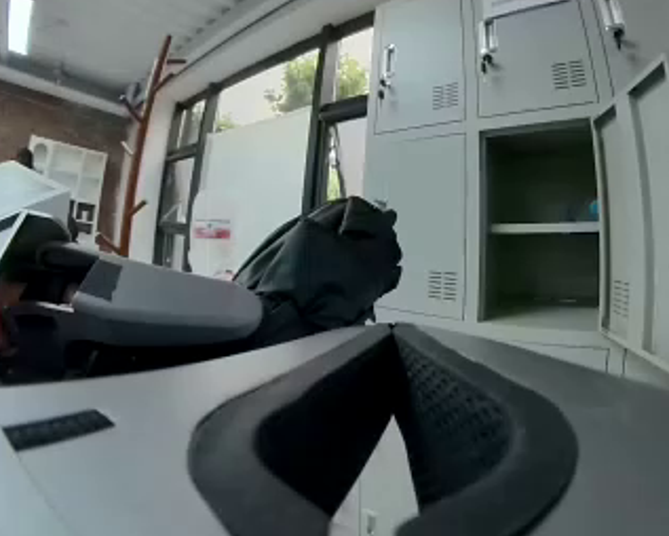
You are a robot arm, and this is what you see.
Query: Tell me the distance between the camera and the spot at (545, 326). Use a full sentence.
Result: The camera sees the spot at (545, 326) at a depth of 22.9 inches.
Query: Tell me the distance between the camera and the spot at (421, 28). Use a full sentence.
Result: The camera sees the spot at (421, 28) at a depth of 26.4 inches.
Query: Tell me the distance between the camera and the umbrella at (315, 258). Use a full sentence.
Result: The camera sees the umbrella at (315, 258) at a depth of 7.6 inches.
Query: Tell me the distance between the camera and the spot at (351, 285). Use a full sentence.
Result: The camera sees the spot at (351, 285) at a depth of 8.3 inches.
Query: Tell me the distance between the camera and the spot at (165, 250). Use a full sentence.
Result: The camera sees the spot at (165, 250) at a depth of 146.8 inches.
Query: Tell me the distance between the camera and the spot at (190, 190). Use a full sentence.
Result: The camera sees the spot at (190, 190) at a depth of 125.7 inches.
